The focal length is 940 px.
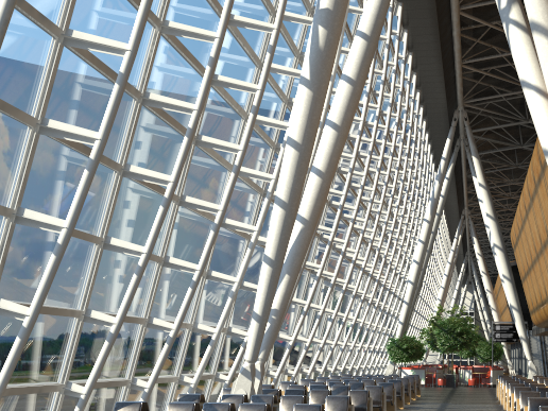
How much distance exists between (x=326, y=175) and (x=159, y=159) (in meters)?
5.43

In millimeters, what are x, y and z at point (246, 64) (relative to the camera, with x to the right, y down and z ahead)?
(-517, -2781, 19120)

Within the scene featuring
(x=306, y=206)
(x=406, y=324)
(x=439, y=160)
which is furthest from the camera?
(x=439, y=160)

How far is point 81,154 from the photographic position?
13.1 metres

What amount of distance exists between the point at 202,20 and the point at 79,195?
5.83 metres

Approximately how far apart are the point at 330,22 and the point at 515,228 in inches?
1022

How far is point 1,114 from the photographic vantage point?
10994 mm

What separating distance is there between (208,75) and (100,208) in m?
2.52

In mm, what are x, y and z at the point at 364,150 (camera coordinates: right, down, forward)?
(3365, -2021, 34810)

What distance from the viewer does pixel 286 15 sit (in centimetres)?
1984

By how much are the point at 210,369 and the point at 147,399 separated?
17.1 feet

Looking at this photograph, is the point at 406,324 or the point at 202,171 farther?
the point at 406,324

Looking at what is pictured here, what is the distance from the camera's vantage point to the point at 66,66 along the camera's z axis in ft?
40.0

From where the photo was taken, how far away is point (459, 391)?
138 feet

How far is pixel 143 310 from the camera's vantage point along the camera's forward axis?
1662cm

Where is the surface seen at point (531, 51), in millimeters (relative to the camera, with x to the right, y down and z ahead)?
(5587, -3331, 20361)

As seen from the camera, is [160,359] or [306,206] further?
[306,206]

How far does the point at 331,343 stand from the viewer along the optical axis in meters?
34.7

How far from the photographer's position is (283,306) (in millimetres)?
19541

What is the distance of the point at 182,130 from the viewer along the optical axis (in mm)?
16270

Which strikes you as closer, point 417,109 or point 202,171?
point 202,171

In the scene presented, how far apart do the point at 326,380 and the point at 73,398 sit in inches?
579

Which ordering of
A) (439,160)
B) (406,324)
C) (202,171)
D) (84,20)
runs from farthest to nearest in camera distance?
(439,160) > (406,324) > (202,171) > (84,20)
